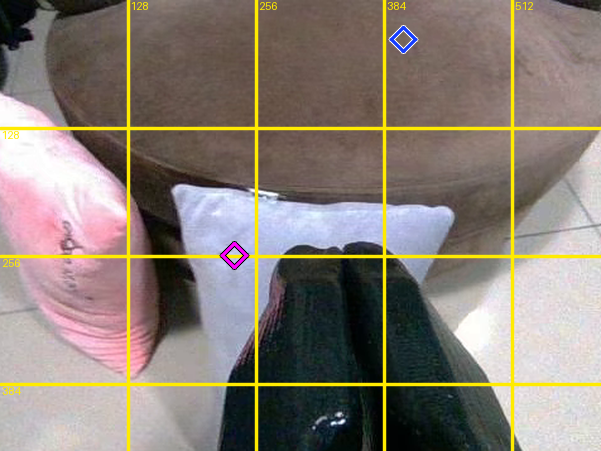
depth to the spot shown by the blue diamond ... 62.3 cm.
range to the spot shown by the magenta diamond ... 51.8 cm.
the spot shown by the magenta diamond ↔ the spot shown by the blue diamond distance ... 33.9 cm.
